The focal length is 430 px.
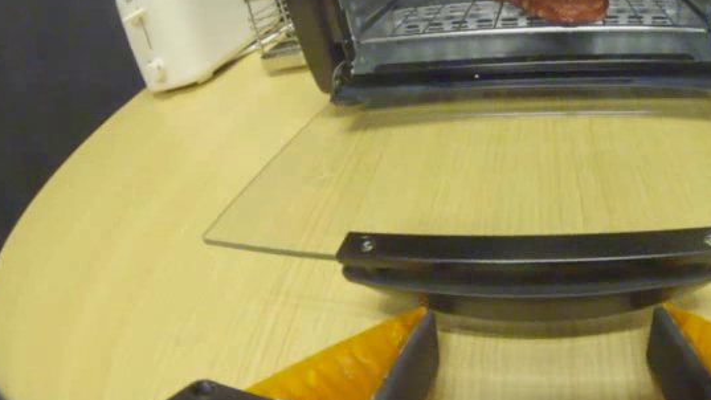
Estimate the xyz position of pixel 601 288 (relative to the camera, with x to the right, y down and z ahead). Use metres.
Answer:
(0.070, 0.032, 0.109)

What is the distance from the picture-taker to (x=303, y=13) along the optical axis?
0.258 m

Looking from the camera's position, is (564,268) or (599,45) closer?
(564,268)

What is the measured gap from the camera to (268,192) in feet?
0.862

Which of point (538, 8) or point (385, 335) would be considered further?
point (538, 8)

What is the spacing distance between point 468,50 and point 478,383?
0.225 metres

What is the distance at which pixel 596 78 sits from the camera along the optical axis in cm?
21.7

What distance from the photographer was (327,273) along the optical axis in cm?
20.1

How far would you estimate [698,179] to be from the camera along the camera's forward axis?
0.523ft

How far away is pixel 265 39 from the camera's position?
498mm

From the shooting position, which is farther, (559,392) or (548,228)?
(548,228)

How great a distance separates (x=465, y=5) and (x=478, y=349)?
0.279 metres

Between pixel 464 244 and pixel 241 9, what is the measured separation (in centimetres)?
51.8

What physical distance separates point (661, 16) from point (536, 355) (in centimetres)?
25.0

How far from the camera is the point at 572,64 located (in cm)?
22.1

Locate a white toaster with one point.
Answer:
(191,16)

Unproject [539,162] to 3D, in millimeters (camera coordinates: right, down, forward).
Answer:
(96, -22, 208)

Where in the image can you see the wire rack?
(481, 16)

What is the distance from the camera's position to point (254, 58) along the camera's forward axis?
1.650 ft
